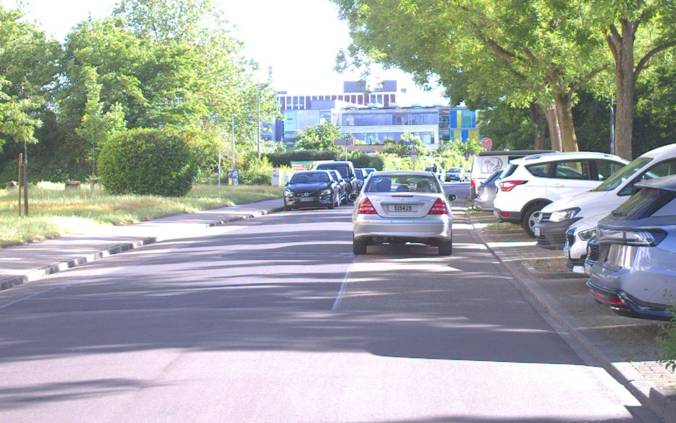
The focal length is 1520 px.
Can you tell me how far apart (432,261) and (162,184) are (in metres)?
32.9

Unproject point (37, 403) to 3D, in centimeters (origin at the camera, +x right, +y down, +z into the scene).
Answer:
(-206, 130, 1045)

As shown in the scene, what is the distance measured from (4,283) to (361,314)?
7.08 meters

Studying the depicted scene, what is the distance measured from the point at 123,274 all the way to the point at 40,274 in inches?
50.2

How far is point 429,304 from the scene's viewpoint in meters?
17.9

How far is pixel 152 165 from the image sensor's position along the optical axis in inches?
2277

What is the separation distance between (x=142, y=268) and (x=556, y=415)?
15.7 m

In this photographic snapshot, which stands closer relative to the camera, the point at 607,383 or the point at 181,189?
the point at 607,383

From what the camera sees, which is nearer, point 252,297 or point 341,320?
point 341,320

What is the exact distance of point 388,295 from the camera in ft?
62.8

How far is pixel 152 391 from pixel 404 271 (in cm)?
1283

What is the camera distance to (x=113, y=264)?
27.3 m

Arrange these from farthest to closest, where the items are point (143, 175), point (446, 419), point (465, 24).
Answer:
point (143, 175), point (465, 24), point (446, 419)

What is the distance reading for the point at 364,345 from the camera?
45.3ft

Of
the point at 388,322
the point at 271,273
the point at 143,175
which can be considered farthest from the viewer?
the point at 143,175

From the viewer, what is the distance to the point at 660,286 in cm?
1306

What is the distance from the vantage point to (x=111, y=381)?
1137 cm

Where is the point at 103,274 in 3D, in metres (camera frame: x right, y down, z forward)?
(-3.78, 1.00, 24.59)

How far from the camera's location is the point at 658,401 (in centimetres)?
1079

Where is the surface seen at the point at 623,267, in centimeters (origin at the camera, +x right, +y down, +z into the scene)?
(258, 50, 1366)

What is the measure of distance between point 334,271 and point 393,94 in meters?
33.3

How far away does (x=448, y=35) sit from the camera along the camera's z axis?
47315mm

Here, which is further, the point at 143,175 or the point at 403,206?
the point at 143,175
